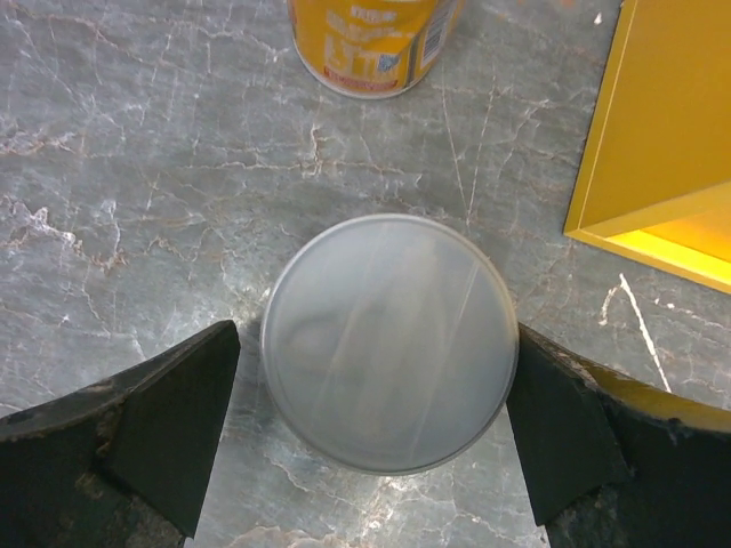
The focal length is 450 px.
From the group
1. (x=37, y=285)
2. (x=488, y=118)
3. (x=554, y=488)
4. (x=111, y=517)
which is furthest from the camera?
(x=488, y=118)

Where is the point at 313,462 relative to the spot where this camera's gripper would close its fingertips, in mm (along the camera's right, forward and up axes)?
(-21, 26, -56)

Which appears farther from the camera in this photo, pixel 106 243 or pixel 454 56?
pixel 454 56

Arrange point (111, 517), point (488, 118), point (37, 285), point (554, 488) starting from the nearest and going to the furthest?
point (111, 517) < point (554, 488) < point (37, 285) < point (488, 118)

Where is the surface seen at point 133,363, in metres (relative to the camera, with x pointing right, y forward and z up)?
(-0.092, 0.170, -0.035)

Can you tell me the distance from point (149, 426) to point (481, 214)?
150mm

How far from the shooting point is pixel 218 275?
17.7 cm

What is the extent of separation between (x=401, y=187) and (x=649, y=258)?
11.1 centimetres

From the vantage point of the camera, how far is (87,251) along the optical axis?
17.2cm

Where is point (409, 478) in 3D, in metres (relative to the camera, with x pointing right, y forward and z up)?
(0.015, 0.180, -0.083)

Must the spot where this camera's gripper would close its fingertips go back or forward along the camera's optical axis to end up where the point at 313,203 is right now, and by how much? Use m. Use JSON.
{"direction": "forward", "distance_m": 0.036}

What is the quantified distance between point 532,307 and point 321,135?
4.60 inches

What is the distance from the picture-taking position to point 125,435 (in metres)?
0.082

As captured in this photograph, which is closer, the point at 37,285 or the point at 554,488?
the point at 554,488

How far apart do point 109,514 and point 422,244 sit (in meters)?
0.086

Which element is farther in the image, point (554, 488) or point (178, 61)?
point (178, 61)

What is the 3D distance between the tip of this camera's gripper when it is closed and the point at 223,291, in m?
0.064

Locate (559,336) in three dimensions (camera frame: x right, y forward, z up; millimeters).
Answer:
(81, 193, -27)

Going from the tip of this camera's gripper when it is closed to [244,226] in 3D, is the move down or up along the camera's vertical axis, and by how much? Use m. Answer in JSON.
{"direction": "up", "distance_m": 0.038}

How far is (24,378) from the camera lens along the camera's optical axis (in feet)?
0.541

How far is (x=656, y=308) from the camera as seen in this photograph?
20.0 cm

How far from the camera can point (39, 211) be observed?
17.1 centimetres

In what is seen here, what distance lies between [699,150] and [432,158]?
0.095 m

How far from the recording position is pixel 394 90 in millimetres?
187

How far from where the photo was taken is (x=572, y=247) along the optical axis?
0.649ft

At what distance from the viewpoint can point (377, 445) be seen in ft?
0.366

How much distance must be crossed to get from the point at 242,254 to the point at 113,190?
57mm
